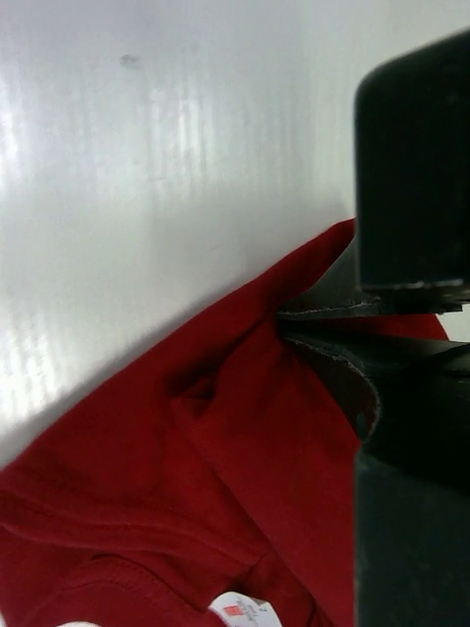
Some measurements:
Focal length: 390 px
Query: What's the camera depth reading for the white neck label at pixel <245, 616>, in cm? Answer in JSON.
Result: {"result_cm": 15.8}
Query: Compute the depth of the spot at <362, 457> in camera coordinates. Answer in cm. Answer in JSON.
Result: {"result_cm": 3.6}
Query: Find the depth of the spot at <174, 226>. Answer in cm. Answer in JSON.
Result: {"result_cm": 12.9}
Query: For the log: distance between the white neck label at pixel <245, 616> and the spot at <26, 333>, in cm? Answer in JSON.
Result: {"result_cm": 14.3}
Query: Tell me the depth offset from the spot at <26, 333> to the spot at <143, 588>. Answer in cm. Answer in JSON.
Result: {"result_cm": 2.5}
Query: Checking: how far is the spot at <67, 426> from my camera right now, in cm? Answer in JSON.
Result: {"result_cm": 12.1}
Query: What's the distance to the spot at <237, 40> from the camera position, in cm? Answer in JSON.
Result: {"result_cm": 12.8}
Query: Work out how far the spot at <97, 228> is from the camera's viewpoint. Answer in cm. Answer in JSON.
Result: {"result_cm": 11.9}
